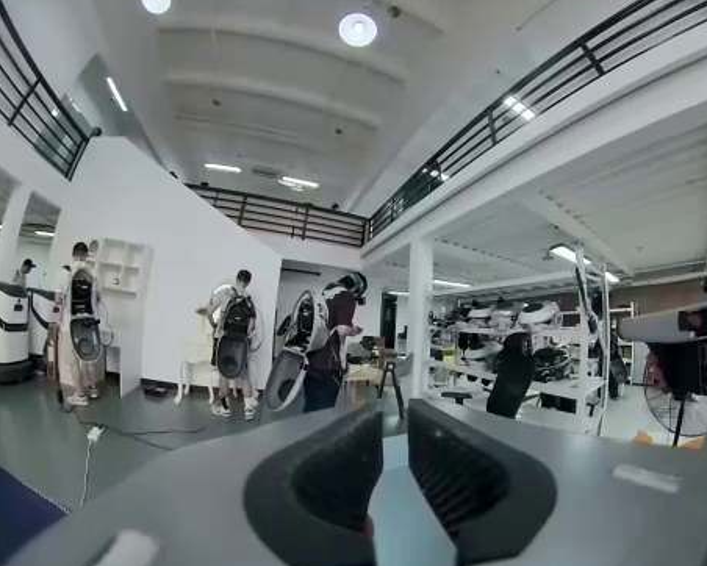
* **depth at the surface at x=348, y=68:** 13.3 ft
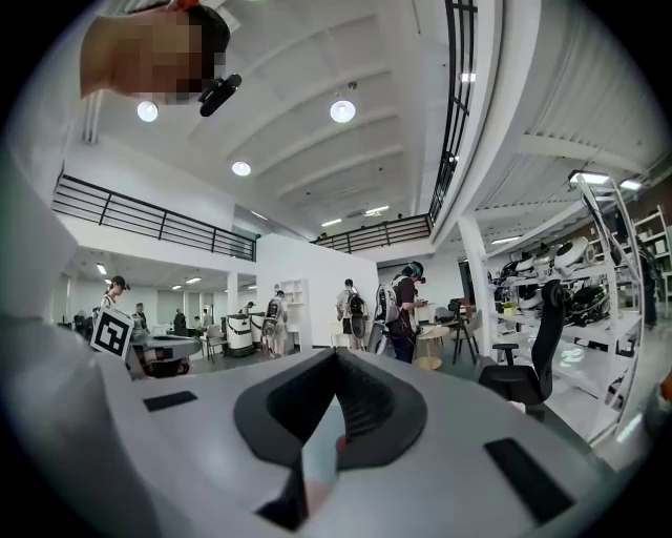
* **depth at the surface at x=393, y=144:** 14.8 ft
